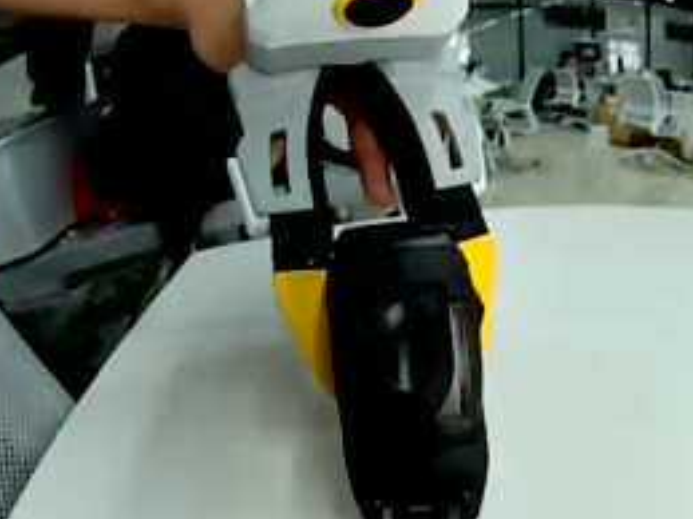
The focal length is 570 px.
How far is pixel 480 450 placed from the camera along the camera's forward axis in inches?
6.26

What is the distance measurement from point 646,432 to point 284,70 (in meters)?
0.201

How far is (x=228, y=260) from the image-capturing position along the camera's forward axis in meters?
0.487

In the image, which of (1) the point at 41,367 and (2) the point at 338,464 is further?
(1) the point at 41,367

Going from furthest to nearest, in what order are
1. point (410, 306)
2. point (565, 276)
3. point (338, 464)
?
point (565, 276)
point (338, 464)
point (410, 306)

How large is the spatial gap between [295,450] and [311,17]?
0.535ft

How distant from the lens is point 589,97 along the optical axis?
4725 mm

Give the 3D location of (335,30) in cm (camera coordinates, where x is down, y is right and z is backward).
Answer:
(-7.4, -0.6, -17.3)

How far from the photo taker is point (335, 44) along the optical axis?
18.0cm

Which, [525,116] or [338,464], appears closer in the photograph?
[338,464]

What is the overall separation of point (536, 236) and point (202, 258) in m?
0.289

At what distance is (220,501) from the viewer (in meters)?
0.197

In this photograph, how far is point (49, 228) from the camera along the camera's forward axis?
3.611 ft

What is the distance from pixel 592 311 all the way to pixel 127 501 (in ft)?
0.866

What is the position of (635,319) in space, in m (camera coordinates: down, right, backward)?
(0.028, 0.163, -0.292)

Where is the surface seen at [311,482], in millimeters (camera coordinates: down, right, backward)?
(82, -15, -200)

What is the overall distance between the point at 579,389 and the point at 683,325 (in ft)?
0.335

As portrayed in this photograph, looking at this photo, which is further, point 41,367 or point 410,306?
point 41,367

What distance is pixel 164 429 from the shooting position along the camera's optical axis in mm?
251

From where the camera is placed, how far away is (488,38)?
5.387 m

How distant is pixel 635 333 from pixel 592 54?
18.891 ft

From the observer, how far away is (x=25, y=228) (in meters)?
1.047

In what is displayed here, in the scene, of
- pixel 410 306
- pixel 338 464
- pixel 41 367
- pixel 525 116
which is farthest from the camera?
pixel 525 116
